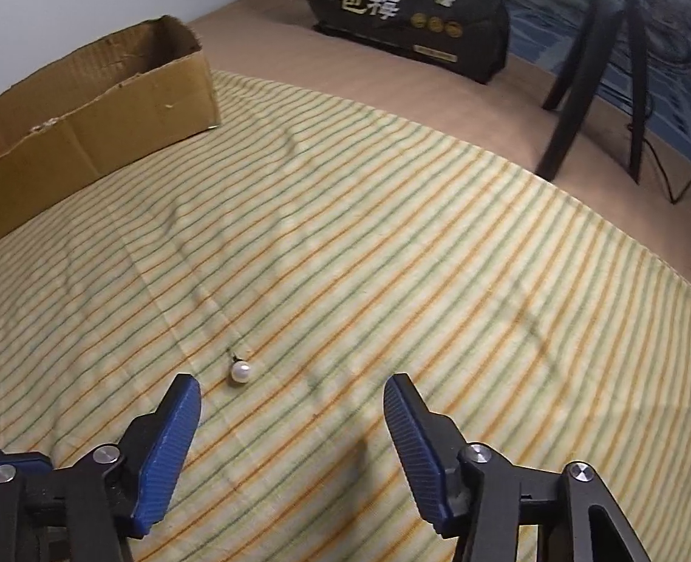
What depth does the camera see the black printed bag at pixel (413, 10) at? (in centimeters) Approximately 30 cm
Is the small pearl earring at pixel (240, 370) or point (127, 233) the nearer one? The small pearl earring at pixel (240, 370)
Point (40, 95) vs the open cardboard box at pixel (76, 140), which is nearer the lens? The open cardboard box at pixel (76, 140)
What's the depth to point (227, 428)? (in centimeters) Approximately 13 cm
